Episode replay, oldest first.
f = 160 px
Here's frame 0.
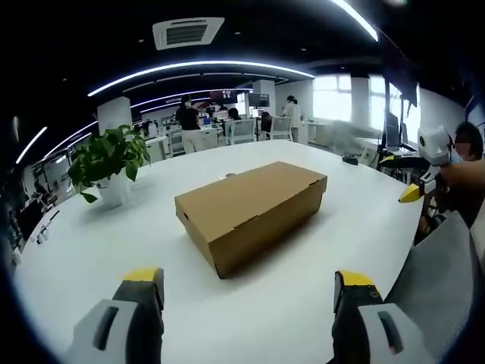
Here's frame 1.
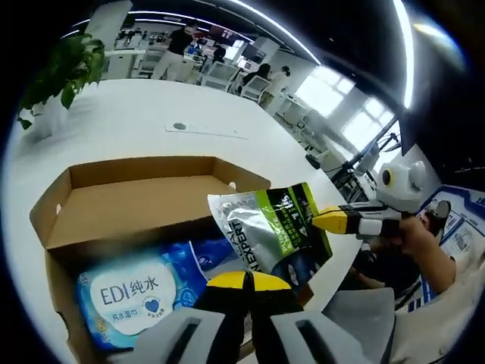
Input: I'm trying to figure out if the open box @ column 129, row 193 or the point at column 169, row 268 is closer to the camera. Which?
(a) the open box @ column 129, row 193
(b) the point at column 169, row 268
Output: b
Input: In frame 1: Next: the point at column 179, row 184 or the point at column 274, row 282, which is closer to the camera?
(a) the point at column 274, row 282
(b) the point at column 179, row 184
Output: a
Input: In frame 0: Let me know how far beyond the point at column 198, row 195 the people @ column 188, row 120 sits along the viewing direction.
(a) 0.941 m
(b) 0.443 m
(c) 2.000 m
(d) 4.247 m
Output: c
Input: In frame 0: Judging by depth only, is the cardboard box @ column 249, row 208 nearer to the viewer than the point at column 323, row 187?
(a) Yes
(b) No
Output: a
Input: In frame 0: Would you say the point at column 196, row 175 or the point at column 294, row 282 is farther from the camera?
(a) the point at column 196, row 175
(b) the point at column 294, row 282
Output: a
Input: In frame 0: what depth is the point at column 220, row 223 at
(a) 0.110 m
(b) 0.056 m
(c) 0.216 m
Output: c
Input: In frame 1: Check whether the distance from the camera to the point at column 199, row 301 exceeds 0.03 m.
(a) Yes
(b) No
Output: a
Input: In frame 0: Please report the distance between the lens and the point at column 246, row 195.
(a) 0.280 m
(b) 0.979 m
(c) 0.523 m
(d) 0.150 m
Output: a
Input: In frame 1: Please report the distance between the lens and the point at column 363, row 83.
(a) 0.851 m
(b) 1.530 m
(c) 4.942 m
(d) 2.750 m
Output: d
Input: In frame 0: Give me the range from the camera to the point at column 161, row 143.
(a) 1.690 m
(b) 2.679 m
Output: b
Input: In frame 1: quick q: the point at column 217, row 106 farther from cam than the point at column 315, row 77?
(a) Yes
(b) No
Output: b
